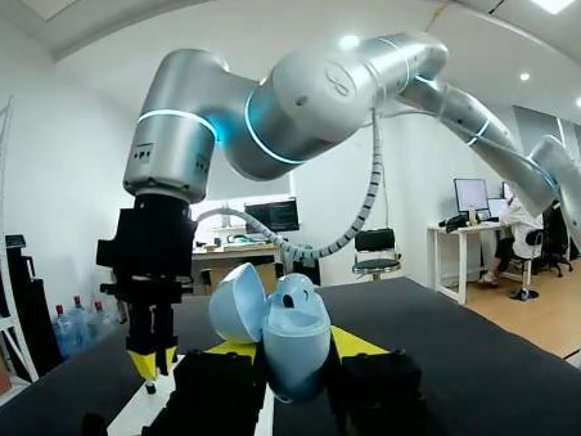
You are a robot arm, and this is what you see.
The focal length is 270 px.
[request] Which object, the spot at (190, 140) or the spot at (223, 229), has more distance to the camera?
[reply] spot at (223, 229)
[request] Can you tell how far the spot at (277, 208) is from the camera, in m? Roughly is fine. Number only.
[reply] 2.7
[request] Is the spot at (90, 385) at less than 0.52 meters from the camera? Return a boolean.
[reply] true
